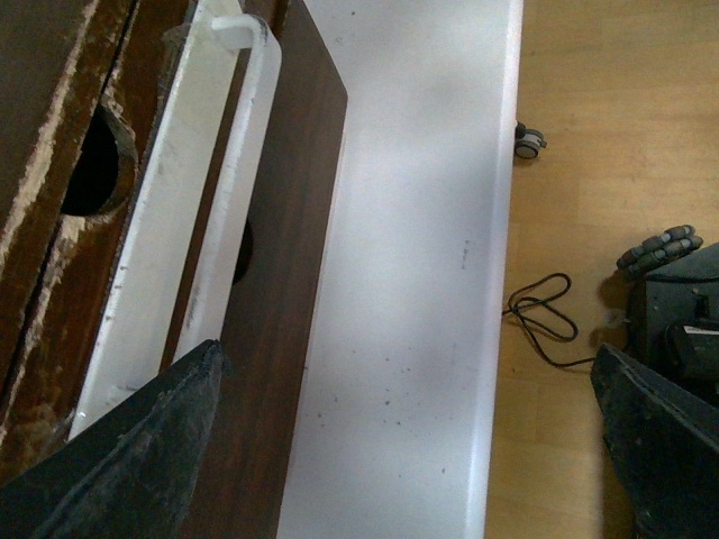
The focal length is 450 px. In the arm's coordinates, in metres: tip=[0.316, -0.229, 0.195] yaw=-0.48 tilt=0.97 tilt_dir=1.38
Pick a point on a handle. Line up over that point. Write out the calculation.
Handle: at (170, 225)
Going straight down, the gripper lands at: (495, 422)
Error right in the picture ≈ -0.095 m
Error up in the picture ≈ 0.060 m
Picture right, in the arm's axes = (cos(yaw), sin(yaw)) = (cos(-0.48), sin(-0.48)) = (0.887, -0.462)
Picture up, in the arm's axes = (-sin(yaw), cos(yaw)) = (0.462, 0.887)
Move = error right * picture right + error up * picture up = -0.095 * (0.887, -0.462) + 0.060 * (0.462, 0.887) = (-0.057, 0.097) m
Goal = tip + move = (0.316, -0.229) + (-0.057, 0.097) = (0.259, -0.132) m
Distance to move = sqrt((-0.057)^2 + 0.097^2) = 0.113 m
Lined up to begin with (within 0.02 m)? 0.113 >= 0.02, so no
